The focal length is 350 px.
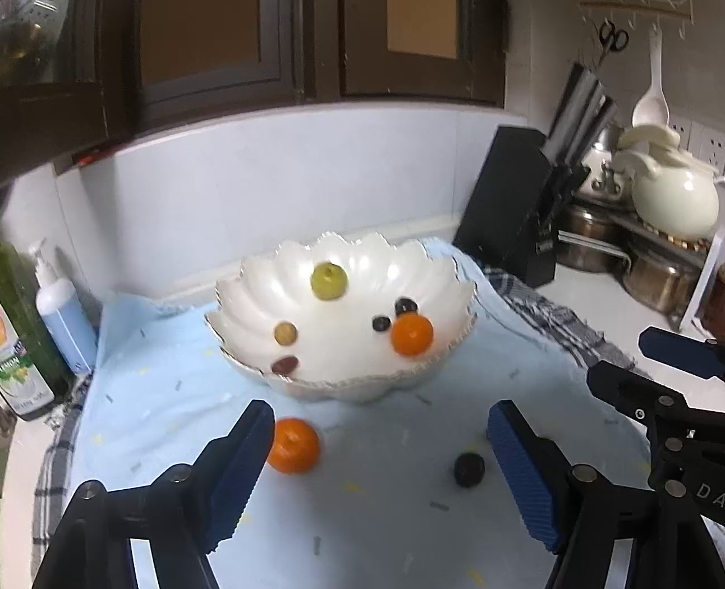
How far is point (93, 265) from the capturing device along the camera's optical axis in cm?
35.1

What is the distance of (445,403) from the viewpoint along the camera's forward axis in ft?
0.993

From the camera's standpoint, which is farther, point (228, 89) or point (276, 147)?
point (228, 89)

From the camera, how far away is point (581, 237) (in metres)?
0.482

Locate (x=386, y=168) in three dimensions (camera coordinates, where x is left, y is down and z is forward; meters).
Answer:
(-0.035, -0.189, 0.492)

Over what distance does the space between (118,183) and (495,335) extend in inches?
19.35

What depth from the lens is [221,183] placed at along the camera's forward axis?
1.295ft

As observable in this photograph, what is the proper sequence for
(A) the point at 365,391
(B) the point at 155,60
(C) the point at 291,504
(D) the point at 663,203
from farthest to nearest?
(B) the point at 155,60 > (D) the point at 663,203 > (A) the point at 365,391 > (C) the point at 291,504

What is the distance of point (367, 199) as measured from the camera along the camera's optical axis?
50.4 cm

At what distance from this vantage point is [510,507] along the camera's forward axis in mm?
207

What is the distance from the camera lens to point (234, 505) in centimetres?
7.4

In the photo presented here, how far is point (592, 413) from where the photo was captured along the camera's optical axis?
26.5 cm

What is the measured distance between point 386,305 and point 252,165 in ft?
0.819

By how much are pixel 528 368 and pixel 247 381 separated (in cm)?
29.4

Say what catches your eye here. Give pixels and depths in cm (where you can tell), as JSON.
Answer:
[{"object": "black knife block", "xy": [514, 207], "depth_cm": 43.3}, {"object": "pump bottle", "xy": [63, 320]}, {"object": "green fruit", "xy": [327, 281], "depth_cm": 43.0}, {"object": "white scalloped bowl", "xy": [251, 291], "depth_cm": 41.1}, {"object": "dark grape", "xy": [468, 469], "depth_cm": 22.6}]

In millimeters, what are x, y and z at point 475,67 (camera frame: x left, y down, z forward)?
(-208, -440, 530)

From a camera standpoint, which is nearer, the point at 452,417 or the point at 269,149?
the point at 452,417

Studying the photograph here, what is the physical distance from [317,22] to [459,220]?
0.417m
